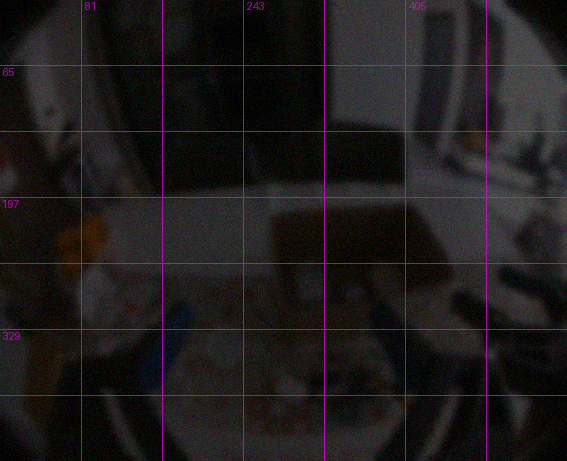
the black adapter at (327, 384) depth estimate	258 mm
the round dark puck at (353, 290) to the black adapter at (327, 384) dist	162 mm
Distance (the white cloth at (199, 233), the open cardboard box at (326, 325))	387 mm
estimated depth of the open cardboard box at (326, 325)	252 mm
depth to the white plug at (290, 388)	249 mm
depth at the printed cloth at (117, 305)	323 mm
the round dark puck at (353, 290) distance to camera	349 mm
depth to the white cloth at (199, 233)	513 mm
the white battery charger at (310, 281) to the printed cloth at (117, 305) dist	377 mm
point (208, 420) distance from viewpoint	246 mm
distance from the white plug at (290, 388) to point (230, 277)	249 mm
